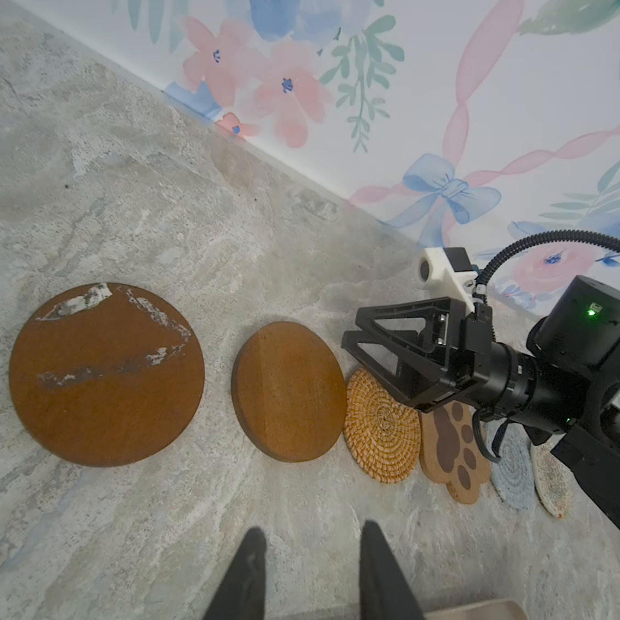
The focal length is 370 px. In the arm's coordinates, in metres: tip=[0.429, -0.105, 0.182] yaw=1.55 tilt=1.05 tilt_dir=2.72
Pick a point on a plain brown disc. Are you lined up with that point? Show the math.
Plain brown disc: at (106, 357)
Where the gripper would land, going straight down: (144, 539)
Error right in the image ≈ -0.043 m
Error up in the image ≈ 0.094 m
Image right, in the arm's axes = (cos(yaw), sin(yaw)) = (cos(1.55), sin(1.55)) = (0.021, 1.000)
Image up, in the arm's axes = (-sin(yaw), cos(yaw)) = (-1.000, 0.021)
Move = error right × image right + error up × image up = -0.043 × (0.021, 1.000) + 0.094 × (-1.000, 0.021) = (-0.095, -0.041) m
Goal = tip + move = (0.429, -0.105) + (-0.095, -0.041) = (0.334, -0.146) m
Distance to move = √((-0.095)² + (-0.041)²) = 0.103 m
Lined up (within 0.02 m)? 0.103 ≥ 0.02, so no
